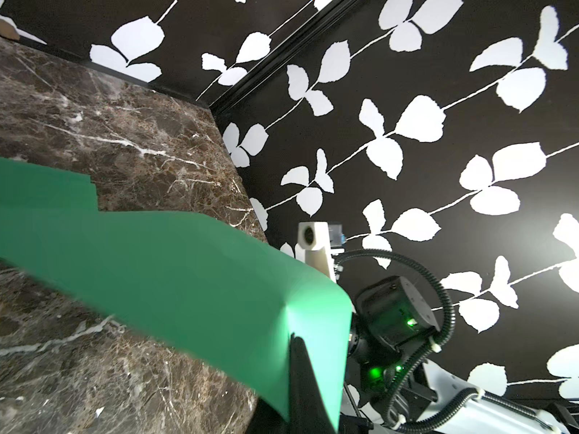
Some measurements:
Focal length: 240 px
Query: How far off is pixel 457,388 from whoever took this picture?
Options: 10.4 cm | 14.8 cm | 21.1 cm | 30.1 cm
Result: 30.1 cm
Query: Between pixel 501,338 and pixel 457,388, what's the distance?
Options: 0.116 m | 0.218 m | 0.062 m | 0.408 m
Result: 0.408 m
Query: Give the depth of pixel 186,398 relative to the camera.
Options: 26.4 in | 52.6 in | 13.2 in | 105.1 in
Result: 13.2 in
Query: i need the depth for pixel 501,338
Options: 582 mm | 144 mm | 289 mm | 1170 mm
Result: 582 mm
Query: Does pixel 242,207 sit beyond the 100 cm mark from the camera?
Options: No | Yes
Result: No
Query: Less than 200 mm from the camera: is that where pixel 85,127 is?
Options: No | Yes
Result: No
